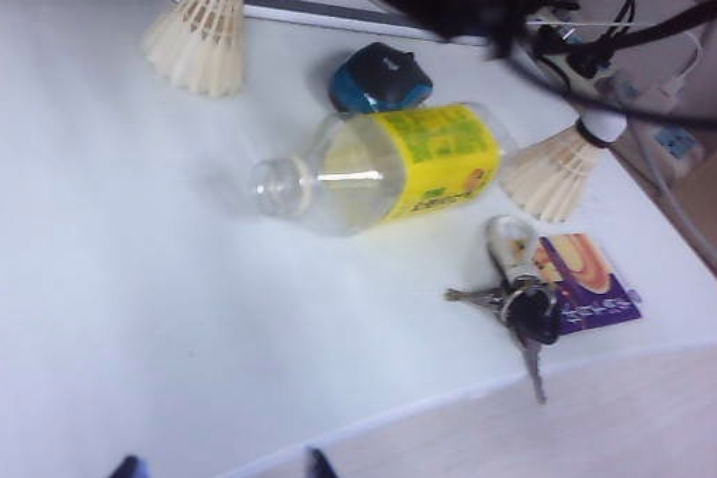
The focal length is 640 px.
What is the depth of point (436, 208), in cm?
38.5
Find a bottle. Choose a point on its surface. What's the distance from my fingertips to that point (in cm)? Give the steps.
Where the fingertips would meet: pixel (227, 471), depth ≈ 9.5 cm
Bottle: pixel (373, 168), depth ≈ 32.9 cm
Forward = object depth - fingertip depth = 32.9 - 9.5 = 23.4 cm
Right of the fingertips ≈ 5.2 cm
Down from the fingertips ≈ -6.3 cm
Distance = √(forward² + right² + down²) = √(23.4² + 5.2² + (-6.3)²) = 24.8 cm
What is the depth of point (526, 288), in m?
0.358
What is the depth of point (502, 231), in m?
0.417
